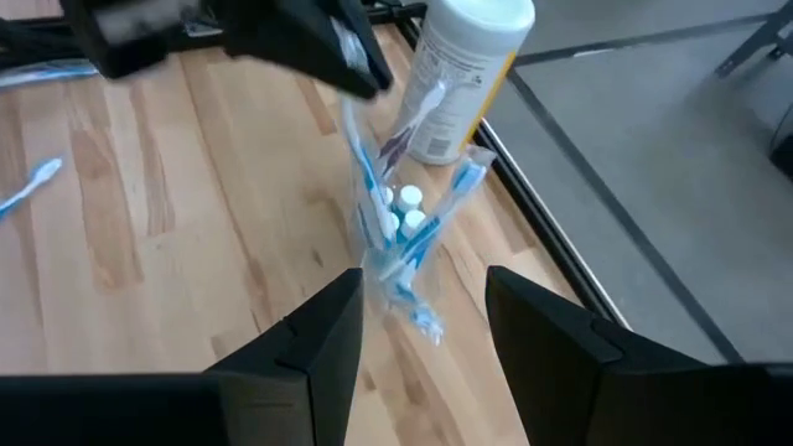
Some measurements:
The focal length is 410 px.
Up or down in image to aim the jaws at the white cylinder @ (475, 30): Up.
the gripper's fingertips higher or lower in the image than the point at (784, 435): Higher.
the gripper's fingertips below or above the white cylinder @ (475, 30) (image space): Below.
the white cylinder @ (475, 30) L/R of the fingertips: Right.
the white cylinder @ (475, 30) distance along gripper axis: 12.9 inches.
